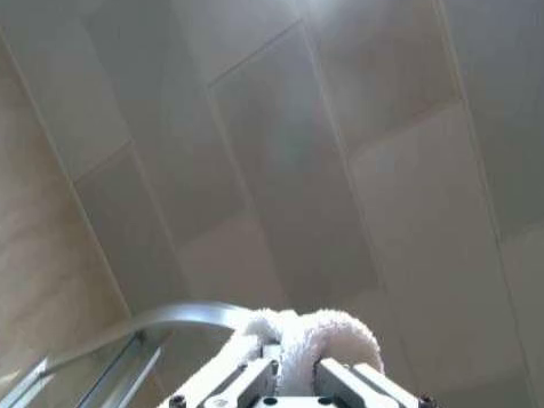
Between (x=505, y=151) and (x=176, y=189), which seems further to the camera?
(x=176, y=189)

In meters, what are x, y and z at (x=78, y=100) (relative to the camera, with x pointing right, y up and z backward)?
(-0.621, 0.249, -1.201)

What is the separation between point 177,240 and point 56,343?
0.43m

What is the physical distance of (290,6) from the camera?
1008mm

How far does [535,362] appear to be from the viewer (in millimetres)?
1090

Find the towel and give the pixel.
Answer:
(301, 329)

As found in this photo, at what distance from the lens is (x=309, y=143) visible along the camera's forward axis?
3.565 ft

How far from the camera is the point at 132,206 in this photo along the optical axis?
125.8 cm

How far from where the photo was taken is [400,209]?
3.538 feet

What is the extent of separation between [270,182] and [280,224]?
0.346 feet

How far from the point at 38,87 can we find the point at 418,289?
130.0cm

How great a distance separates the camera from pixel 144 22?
1096 millimetres

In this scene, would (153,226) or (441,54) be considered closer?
(441,54)

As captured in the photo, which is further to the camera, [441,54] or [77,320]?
[77,320]

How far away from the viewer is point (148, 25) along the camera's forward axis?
3.597 ft

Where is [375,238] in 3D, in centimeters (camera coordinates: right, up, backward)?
(30.8, -7.7, -111.4)

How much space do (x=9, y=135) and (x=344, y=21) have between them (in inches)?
40.98

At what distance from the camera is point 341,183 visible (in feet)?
3.59
